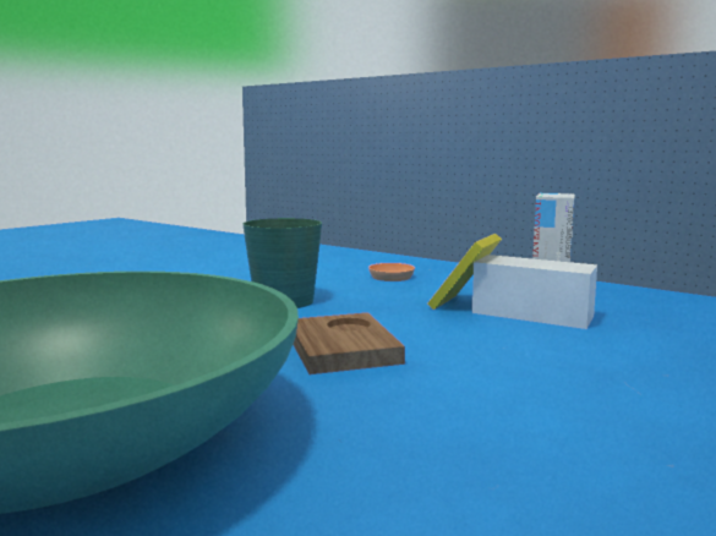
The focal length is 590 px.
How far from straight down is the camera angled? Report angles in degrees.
78
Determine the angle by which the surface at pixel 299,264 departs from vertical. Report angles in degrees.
7
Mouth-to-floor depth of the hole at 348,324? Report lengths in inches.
0.2
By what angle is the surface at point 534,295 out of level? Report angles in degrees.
90
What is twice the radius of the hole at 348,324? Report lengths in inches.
1.3
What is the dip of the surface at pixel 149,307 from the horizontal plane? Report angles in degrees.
56
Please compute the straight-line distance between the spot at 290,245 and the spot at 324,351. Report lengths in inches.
5.9
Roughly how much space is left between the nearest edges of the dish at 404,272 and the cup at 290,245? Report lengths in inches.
3.7
